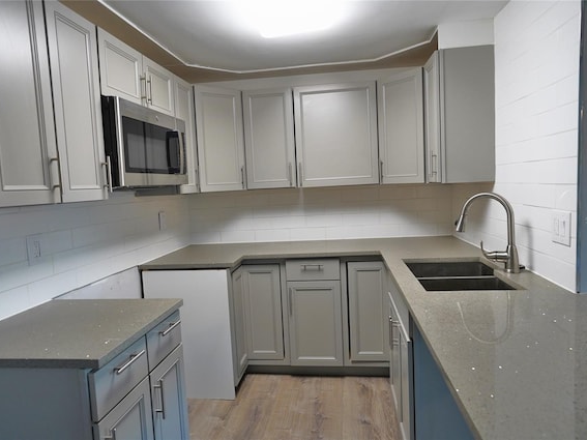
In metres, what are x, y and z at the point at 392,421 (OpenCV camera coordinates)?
(0.59, 1.19, 2.26)

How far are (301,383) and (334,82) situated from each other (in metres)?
2.38

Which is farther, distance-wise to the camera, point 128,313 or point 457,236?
point 457,236

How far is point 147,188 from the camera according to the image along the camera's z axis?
2.44m

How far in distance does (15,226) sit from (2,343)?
52 centimetres

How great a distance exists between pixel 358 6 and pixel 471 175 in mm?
1185

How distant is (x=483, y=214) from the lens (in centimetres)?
249

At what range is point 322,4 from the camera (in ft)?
6.50

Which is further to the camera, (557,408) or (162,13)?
(162,13)

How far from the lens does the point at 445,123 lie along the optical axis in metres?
2.41

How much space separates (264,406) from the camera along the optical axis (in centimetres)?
248

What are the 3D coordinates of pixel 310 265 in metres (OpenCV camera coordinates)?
(0.12, 0.33, 2.76)

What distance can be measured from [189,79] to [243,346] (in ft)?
7.25

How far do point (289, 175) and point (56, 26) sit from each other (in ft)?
5.86

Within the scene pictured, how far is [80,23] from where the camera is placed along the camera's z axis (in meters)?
1.65

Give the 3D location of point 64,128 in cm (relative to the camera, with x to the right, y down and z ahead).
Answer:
(-91, -36, 152)

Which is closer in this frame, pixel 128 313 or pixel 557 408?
pixel 557 408

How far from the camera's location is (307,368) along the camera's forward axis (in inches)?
113

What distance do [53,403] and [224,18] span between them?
1.95m

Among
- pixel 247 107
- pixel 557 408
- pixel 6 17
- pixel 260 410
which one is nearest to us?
pixel 557 408

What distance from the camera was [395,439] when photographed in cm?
210

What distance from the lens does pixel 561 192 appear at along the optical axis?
159cm

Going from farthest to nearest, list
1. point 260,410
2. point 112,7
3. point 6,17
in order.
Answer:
point 260,410 > point 112,7 > point 6,17
